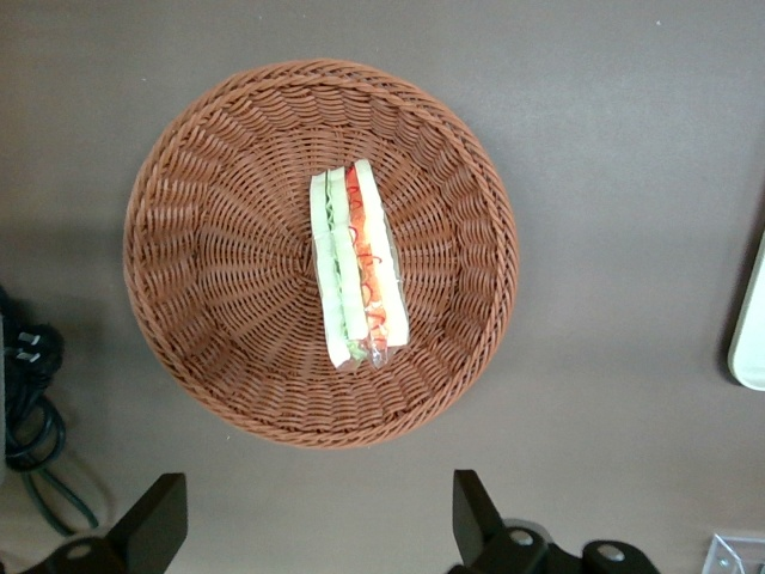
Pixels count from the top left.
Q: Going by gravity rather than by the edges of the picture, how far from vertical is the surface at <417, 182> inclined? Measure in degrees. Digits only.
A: 82
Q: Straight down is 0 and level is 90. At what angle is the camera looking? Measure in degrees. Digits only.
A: 14
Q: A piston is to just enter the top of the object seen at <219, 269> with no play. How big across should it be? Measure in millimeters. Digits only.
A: 272
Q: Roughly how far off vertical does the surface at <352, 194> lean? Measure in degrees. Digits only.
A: 40
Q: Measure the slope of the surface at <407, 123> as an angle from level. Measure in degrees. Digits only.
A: 64
